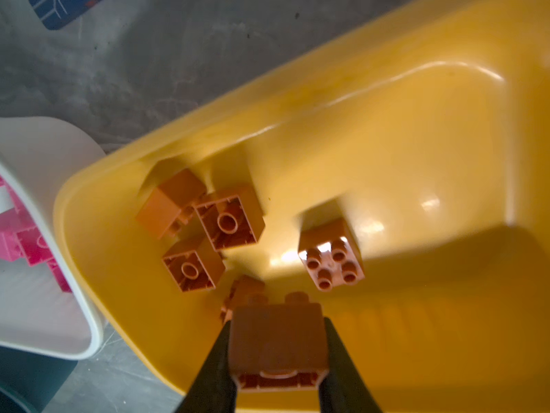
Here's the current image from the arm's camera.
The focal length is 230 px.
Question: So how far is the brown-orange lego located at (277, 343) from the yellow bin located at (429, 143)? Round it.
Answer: Close to 0.12 m.

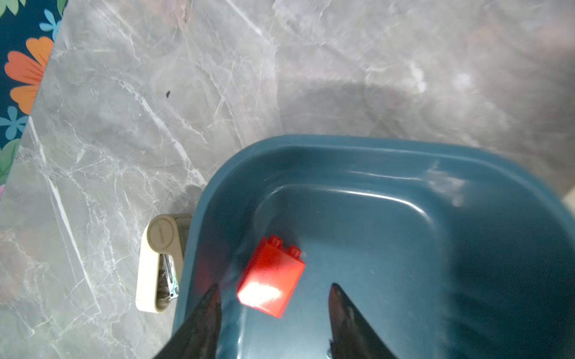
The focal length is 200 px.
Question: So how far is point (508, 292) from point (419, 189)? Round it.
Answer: Close to 0.06 m.

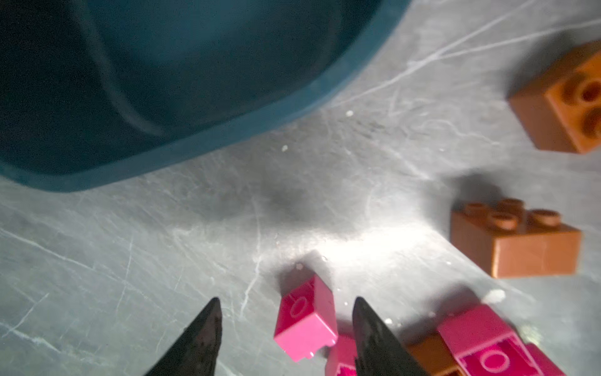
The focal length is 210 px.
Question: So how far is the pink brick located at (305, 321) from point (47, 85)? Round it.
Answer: Close to 0.17 m.

